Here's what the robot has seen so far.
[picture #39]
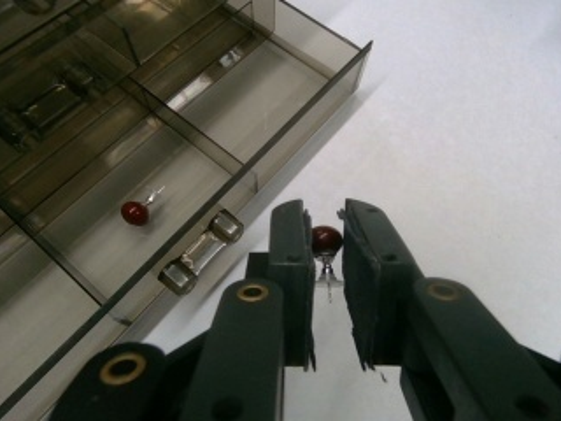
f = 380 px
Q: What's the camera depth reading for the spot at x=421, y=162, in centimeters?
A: 18.1 cm.
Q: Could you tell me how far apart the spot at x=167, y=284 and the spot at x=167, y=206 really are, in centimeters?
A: 4.2 cm.
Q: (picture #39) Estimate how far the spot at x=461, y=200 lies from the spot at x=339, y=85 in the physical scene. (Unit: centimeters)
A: 7.7 cm.
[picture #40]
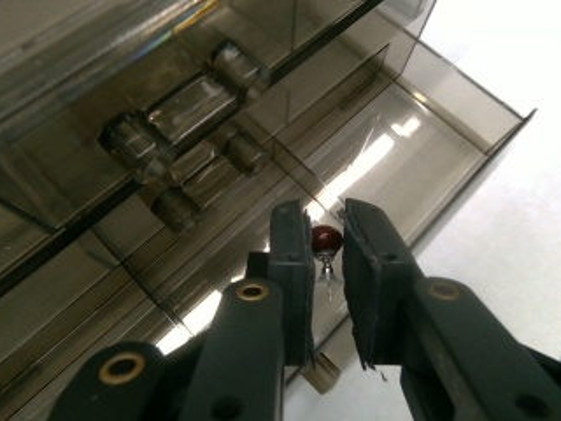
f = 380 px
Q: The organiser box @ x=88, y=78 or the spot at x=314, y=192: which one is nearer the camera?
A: The organiser box @ x=88, y=78.
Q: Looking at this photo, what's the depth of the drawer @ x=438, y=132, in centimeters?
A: 17.6 cm.
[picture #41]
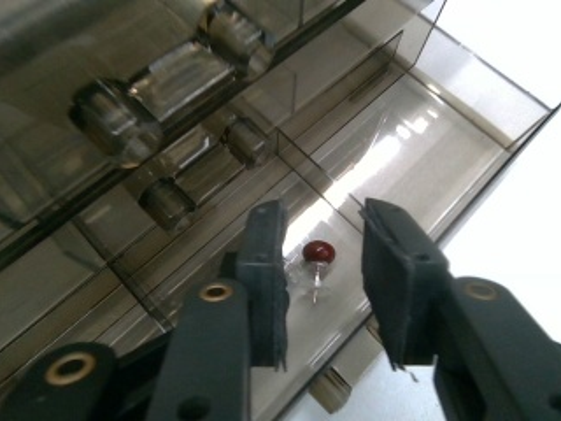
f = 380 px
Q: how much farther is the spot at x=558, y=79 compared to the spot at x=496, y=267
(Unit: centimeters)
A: 3.6 cm.
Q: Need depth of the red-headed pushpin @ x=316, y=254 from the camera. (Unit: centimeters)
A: 13.4 cm.
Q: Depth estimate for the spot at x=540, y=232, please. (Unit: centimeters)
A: 14.9 cm.
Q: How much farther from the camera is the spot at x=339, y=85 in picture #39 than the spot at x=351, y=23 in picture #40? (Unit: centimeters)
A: 4.7 cm.
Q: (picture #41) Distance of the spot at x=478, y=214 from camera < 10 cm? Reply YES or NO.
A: NO.
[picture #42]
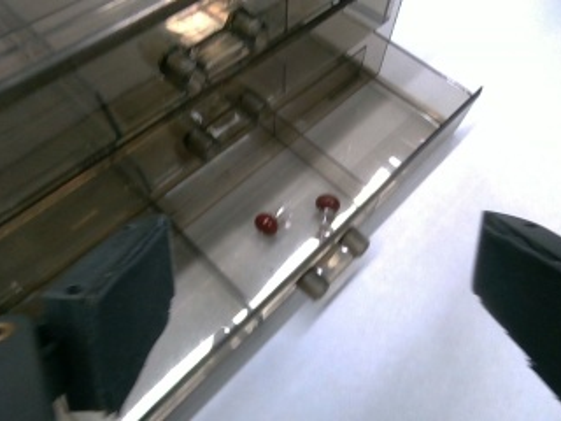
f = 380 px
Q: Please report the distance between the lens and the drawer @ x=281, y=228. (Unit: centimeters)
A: 17.8 cm.
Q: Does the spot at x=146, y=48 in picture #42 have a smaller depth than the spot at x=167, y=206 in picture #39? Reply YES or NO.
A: YES.
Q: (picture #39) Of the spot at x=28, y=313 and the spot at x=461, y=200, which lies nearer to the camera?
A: The spot at x=28, y=313.
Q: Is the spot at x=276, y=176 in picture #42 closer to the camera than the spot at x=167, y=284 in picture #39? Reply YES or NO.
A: NO.
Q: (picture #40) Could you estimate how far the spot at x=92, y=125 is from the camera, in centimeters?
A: 6.6 cm.
